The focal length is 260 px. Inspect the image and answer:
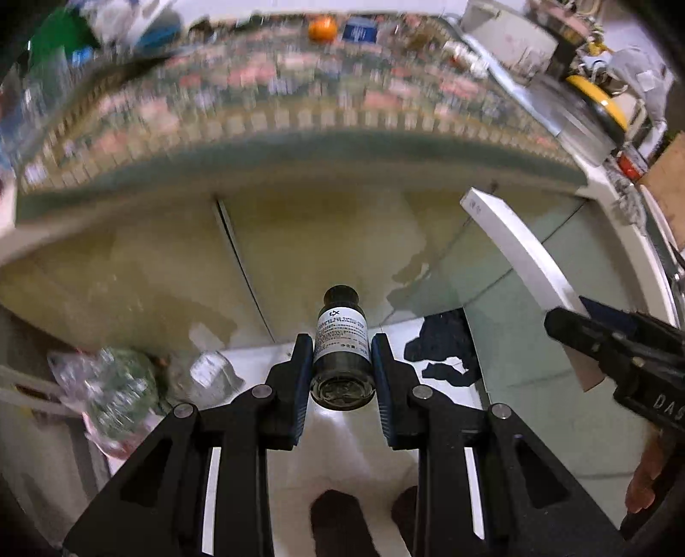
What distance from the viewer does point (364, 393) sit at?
0.10m

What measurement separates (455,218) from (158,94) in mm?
417

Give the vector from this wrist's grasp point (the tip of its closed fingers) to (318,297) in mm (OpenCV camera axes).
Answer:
(-48, 4, 378)

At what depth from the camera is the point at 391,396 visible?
7.8 centimetres

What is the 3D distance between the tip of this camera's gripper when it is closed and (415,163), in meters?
0.16

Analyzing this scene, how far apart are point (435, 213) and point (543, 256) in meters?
0.21

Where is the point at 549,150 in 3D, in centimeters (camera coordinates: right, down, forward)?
(27.6, -16.9, 24.2)

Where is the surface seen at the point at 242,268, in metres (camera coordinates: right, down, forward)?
(-0.139, -0.011, 0.348)

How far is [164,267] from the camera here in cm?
29.3

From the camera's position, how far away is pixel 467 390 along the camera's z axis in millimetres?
832

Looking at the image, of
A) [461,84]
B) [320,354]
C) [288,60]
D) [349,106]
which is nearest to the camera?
[320,354]

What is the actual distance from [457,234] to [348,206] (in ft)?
0.69

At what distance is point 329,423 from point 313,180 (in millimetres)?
737

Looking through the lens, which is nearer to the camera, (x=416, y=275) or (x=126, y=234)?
(x=126, y=234)

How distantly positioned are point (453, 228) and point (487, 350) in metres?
0.60

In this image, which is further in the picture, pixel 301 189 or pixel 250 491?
pixel 301 189

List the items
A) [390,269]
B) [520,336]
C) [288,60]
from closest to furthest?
1. [288,60]
2. [390,269]
3. [520,336]

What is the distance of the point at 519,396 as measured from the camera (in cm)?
60.9

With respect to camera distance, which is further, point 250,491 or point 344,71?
point 344,71

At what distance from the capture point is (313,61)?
24.2 cm

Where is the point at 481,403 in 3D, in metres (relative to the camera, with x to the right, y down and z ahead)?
(0.523, 0.479, 0.814)

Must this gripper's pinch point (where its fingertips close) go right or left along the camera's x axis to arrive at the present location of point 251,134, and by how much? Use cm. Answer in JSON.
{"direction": "left", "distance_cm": 6.4}

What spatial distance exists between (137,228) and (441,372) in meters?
0.94

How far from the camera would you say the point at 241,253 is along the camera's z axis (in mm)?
313

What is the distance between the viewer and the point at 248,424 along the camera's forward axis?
63 millimetres

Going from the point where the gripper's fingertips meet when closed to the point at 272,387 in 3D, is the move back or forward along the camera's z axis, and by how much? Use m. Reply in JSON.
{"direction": "back", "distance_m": 0.051}

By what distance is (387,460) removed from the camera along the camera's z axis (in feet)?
2.25
